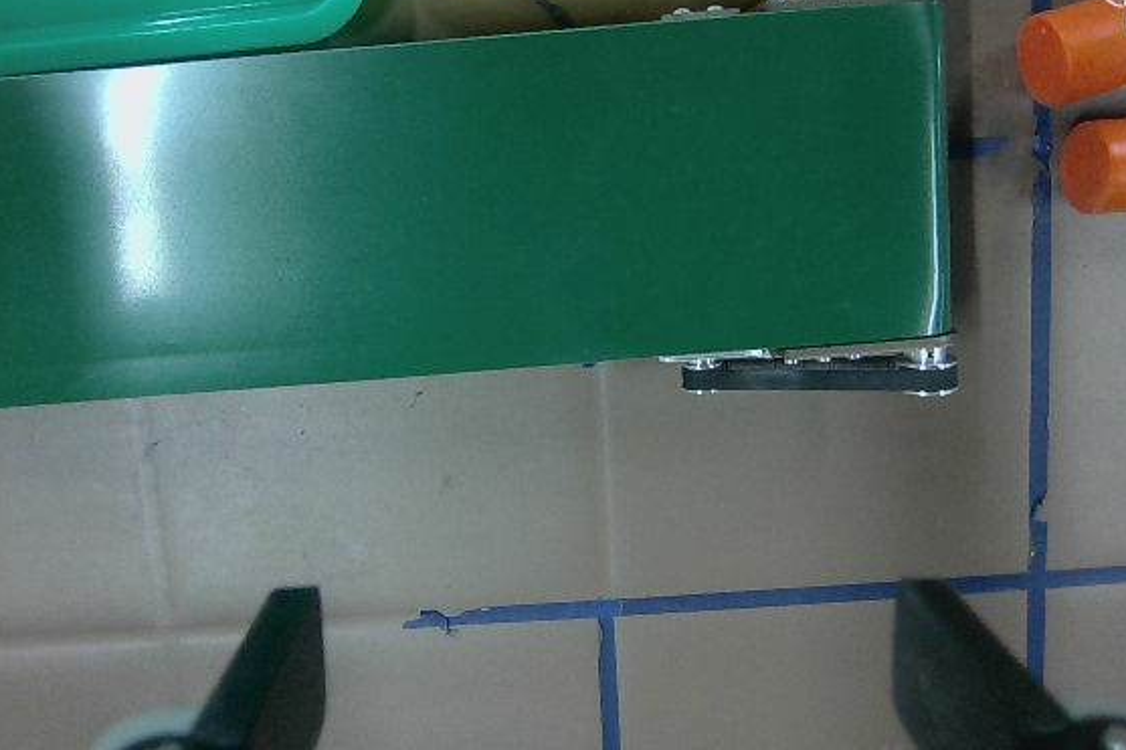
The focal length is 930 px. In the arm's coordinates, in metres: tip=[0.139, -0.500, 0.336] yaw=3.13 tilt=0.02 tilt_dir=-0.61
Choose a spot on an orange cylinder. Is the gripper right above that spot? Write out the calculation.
Orange cylinder: pixel (1116, 162)
Going straight down, the gripper lands at: (574, 347)
Error right in the picture ≈ 0.265 m
Error up in the picture ≈ 0.081 m
Picture right, in the arm's axes = (cos(yaw), sin(yaw)) = (cos(3.13), sin(3.13)) = (-1.000, 0.012)
Picture up, in the arm's axes = (-sin(yaw), cos(yaw)) = (-0.012, -1.000)
Move = error right × picture right + error up × picture up = 0.265 × (-1.000, 0.012) + 0.081 × (-0.012, -1.000) = (-0.266, -0.078) m
New position = tip + move = (0.139, -0.500) + (-0.266, -0.078) = (-0.127, -0.578) m
Length of the move = √((-0.266)² + (-0.078)²) = 0.277 m
Lined up (within 0.02 m)? 0.277 ≥ 0.02, so no
